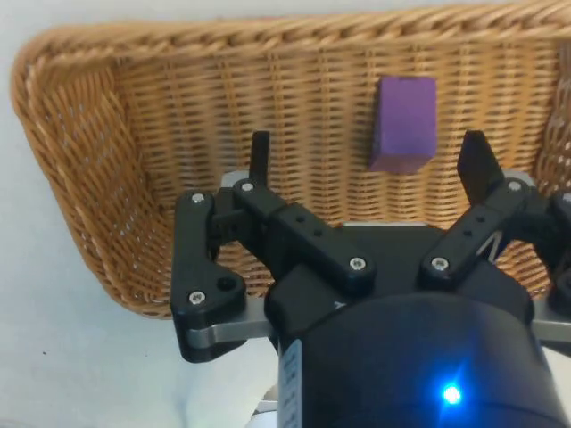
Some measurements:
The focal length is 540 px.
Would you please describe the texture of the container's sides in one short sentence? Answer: The sides have a woven, wicker-like texture.
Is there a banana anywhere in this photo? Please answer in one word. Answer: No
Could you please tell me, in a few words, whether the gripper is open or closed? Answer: It is open.
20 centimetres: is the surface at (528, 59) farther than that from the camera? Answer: Yes.
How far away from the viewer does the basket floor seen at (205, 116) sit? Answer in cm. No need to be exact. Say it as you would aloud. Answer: Thirty-one centimetres.
